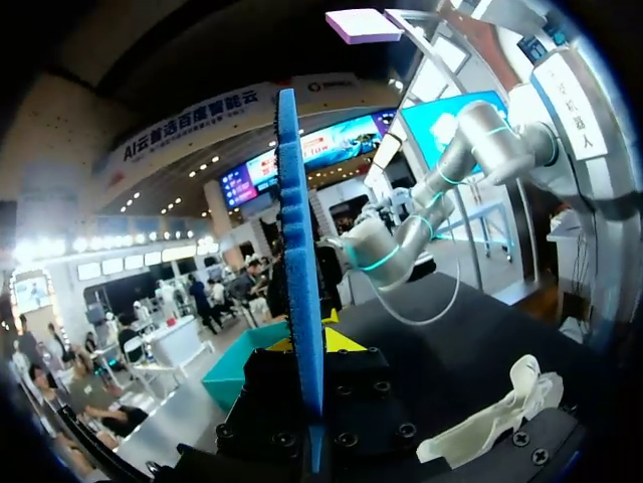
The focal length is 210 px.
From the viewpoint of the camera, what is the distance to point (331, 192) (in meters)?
6.350

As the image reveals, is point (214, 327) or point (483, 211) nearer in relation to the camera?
point (483, 211)

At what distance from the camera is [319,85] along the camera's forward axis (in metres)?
4.365

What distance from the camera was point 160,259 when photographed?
5252mm

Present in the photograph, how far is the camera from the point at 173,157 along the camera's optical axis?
4.369m

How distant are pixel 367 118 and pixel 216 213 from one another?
5746 millimetres

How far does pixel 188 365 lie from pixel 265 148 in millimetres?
6684

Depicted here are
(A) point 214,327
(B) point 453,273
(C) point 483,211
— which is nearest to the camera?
(C) point 483,211

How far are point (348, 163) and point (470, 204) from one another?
13.245 feet

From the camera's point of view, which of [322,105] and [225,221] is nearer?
[322,105]

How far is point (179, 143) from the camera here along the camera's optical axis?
430.5cm

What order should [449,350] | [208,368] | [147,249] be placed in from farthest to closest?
[147,249]
[208,368]
[449,350]

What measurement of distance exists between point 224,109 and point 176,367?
567.4 centimetres

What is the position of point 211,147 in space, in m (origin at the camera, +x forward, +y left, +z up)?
(5.070, 3.114, 2.845)

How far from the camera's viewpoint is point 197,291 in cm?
399.0

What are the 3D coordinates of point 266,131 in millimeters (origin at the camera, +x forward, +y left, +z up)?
(5470, 1561, 3381)

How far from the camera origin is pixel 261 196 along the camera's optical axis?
6537mm

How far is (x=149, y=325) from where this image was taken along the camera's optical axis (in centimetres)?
385.9

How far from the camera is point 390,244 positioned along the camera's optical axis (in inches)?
18.92

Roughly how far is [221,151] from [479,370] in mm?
6892

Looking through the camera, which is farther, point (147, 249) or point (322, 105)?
point (147, 249)

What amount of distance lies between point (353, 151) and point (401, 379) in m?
6.498

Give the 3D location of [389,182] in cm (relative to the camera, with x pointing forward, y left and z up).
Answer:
(576.3, -201.7, 185.3)
